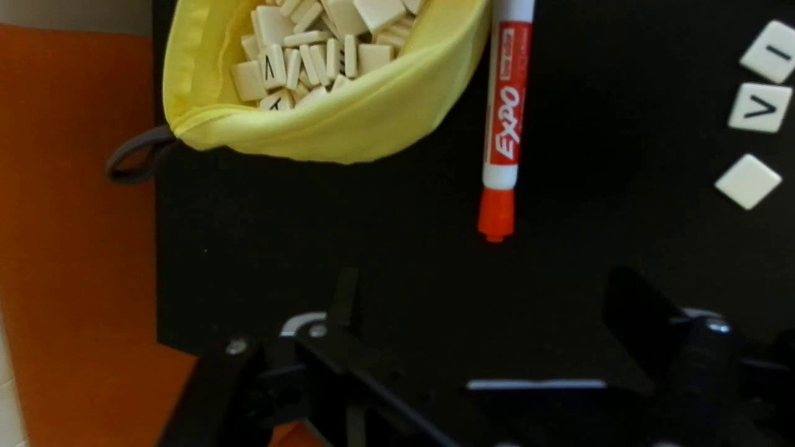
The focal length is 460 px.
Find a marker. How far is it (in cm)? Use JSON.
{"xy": [512, 28], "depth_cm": 20.1}
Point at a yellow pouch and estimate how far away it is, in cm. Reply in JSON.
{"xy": [379, 113], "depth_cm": 19.5}
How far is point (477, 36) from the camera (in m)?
0.201
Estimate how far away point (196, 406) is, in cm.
8.9
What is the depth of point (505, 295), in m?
0.257
